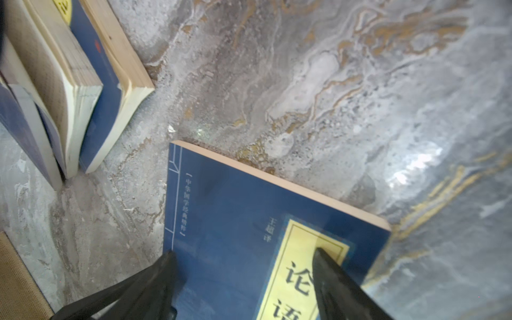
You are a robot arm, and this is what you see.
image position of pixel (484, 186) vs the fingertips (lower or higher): higher
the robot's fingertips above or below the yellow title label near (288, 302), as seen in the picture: above
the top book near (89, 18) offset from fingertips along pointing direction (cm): 8.6
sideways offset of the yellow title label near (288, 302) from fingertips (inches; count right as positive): 1.0
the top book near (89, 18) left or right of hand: left
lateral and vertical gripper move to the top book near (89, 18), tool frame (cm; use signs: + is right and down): (-10.8, -11.3)
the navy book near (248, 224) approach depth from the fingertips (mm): 20
